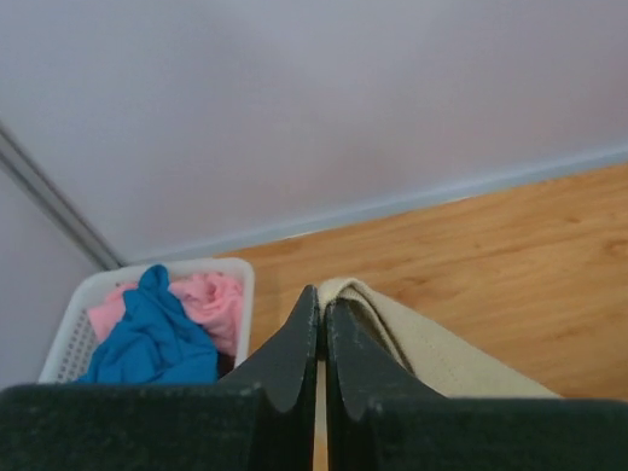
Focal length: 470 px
- What's the 3D distance the surface at (208, 337) to the surface at (220, 207)? (Unit: centimetres) Reply in plain English.
- Measured point to point, the surface at (208, 337) and the surface at (220, 207) are 24.0 cm apart.
- What's the 3D distance the surface at (484, 426) to the surface at (620, 137)? (Unit: centimetres) Reply in plain English.
- Measured point to point, the surface at (484, 426) and the surface at (620, 137) are 87.7 cm apart.
- What's the 3D distance the surface at (302, 314) to the surface at (54, 76)? (Unit: centimetres) Reply in plain English.
- Measured point to point, the surface at (302, 314) and the surface at (54, 76) are 57.9 cm apart.
